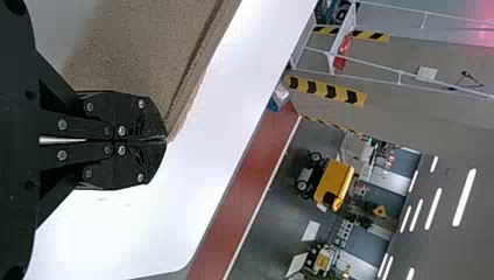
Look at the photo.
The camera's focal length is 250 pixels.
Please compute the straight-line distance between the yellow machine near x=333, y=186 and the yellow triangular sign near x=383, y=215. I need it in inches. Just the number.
30.7

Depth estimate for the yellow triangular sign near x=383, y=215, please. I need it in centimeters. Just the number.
356.4

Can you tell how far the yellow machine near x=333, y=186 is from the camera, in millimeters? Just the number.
3918

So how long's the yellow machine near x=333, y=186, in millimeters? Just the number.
700

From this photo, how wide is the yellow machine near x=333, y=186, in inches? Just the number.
16.7

